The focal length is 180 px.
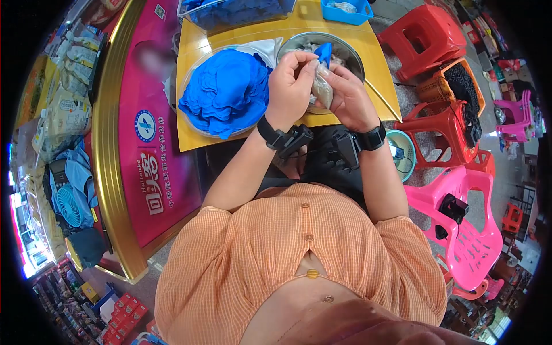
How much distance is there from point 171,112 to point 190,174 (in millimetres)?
236

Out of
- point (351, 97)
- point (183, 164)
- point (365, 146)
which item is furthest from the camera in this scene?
point (183, 164)

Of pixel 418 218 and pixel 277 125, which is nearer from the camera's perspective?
pixel 277 125

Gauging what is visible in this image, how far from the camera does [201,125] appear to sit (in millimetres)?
356

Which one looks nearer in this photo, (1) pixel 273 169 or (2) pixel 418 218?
(1) pixel 273 169

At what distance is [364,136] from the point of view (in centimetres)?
25.7

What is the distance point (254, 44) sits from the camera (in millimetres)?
347

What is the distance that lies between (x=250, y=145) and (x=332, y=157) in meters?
0.242

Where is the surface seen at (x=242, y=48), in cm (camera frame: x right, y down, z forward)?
(-9.2, -31.7, 34.2)

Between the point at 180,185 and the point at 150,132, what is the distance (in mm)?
207

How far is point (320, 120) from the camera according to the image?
38.6 cm

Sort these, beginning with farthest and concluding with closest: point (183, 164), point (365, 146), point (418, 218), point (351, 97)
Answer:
1. point (418, 218)
2. point (183, 164)
3. point (365, 146)
4. point (351, 97)

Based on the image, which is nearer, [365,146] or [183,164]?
[365,146]

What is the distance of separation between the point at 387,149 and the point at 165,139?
1.861 ft

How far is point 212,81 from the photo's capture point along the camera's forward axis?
0.312 m

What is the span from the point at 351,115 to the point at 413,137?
2.455 ft

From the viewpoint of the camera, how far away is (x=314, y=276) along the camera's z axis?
0.194 meters

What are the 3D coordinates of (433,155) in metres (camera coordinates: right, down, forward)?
(1.026, -0.148, 0.837)

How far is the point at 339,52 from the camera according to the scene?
338 mm

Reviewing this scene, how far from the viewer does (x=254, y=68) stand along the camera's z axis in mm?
346

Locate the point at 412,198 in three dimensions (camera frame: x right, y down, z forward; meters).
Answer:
(0.648, 0.104, 0.679)

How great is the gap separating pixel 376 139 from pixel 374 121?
2.9 cm

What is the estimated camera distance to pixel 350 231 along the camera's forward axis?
238mm
